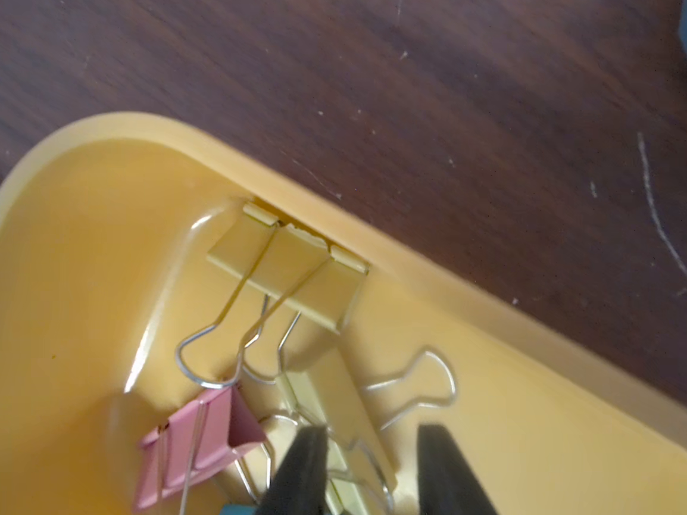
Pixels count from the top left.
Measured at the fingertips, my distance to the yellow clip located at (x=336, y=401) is 4.6 cm.
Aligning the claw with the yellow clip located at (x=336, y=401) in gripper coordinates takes 0.7 cm left and 2.7 cm down.
